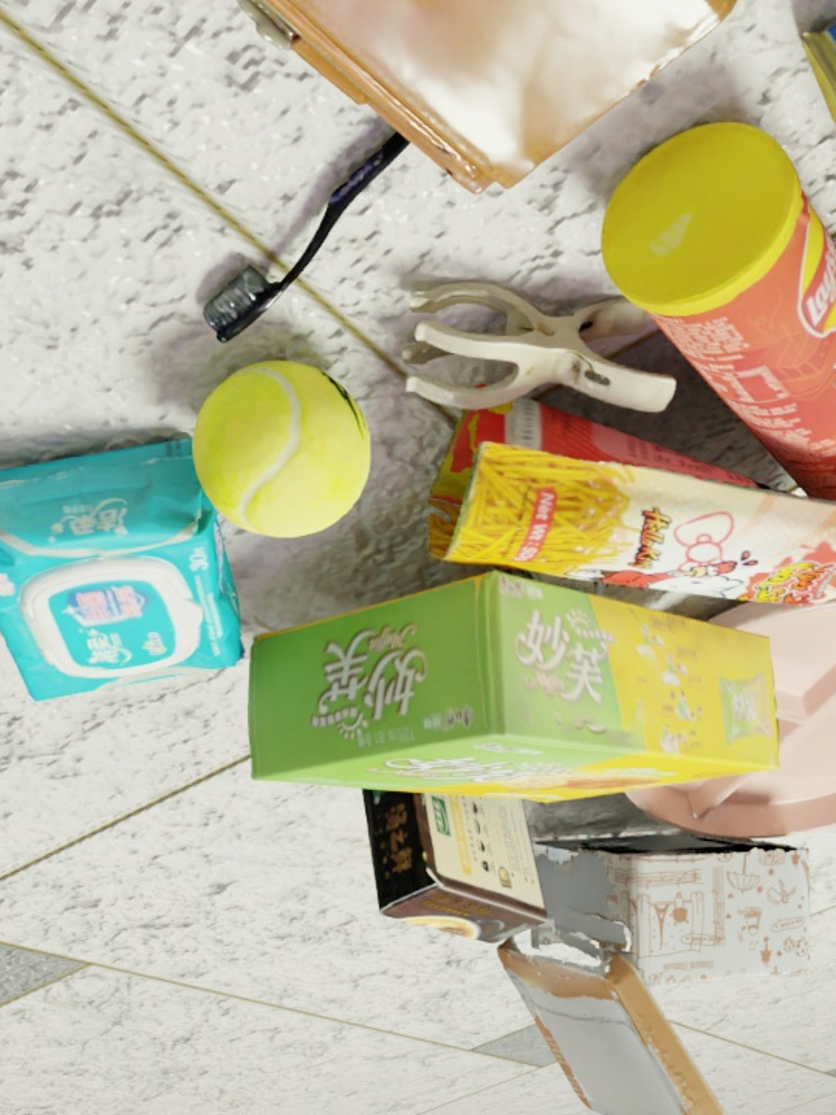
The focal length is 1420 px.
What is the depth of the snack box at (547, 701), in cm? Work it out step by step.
Endpoints: (248, 684), (772, 684)
Actual span ≈ 24.7 cm
Apparent span = 772 - 248 = 524 px
Depth = focal length · actual span / apparent span = 1420 · 24.7 / 524 = 66.9 cm
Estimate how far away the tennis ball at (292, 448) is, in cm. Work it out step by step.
Endpoints: (191, 448), (370, 448)
Actual span ≈ 6.7 cm
Apparent span = 370 - 191 = 179 px
Depth = focal length · actual span / apparent span = 1420 · 6.7 / 179 = 53.2 cm
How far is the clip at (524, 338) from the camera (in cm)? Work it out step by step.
Endpoints: (407, 378), (676, 383)
Actual span ≈ 10.1 cm
Apparent span = √((676 - 407)² + (383 - 378)²) = 269 px
Depth = focal length · actual span / apparent span = 1420 · 10.1 / 269 = 53.3 cm
